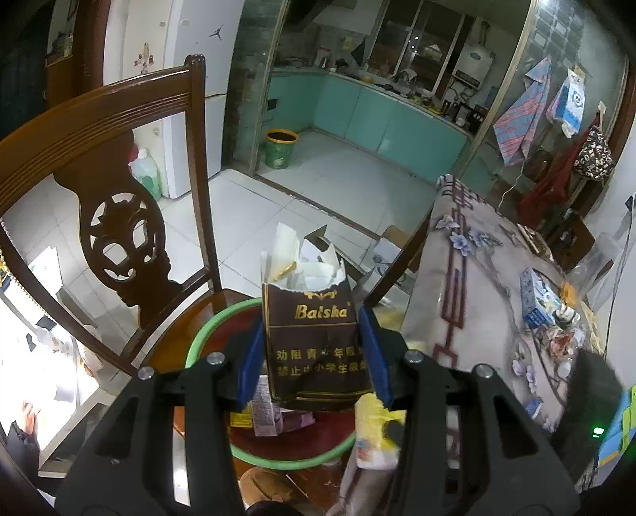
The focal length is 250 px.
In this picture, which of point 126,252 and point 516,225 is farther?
point 516,225

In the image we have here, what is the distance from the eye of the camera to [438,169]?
7.659 feet

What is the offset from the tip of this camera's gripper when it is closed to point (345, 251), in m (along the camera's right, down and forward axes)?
(0.167, -0.022, 1.288)

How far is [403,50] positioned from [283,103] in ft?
5.865

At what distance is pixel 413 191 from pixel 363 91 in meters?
1.201

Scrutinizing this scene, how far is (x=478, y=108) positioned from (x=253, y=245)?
2.812m

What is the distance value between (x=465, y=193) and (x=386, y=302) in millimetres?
720

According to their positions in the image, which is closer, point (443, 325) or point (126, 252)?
point (443, 325)

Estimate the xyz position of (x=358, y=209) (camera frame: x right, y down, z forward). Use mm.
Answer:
(301, -287, 1747)

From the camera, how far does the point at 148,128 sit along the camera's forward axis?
1.026 meters

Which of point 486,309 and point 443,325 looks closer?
point 443,325

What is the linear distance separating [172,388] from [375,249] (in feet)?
4.191

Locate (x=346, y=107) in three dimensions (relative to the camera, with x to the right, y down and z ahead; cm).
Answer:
(32.6, -156.5, 237.0)

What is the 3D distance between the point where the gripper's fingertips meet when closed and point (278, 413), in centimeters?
33.0

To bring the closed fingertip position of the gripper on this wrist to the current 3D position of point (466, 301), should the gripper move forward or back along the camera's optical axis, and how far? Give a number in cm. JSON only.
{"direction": "forward", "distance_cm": 19.9}

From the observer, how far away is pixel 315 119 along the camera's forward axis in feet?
8.546

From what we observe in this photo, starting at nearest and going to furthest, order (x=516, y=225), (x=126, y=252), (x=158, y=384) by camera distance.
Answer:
(x=158, y=384)
(x=126, y=252)
(x=516, y=225)

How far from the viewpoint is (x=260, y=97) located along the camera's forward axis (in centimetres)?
130.8

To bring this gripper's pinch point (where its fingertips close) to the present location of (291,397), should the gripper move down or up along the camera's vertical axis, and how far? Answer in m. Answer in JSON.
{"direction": "down", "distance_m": 0.033}

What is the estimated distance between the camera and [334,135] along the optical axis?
8.683 feet

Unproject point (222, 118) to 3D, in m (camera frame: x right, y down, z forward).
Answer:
(-0.618, -0.850, 1.346)

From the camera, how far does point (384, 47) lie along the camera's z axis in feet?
7.088

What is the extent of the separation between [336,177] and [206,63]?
4.497 feet

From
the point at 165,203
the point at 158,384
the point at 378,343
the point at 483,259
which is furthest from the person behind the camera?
the point at 165,203

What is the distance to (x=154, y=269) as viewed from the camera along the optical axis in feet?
1.272

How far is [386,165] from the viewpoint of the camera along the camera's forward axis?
8.121ft

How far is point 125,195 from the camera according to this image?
28.3 cm
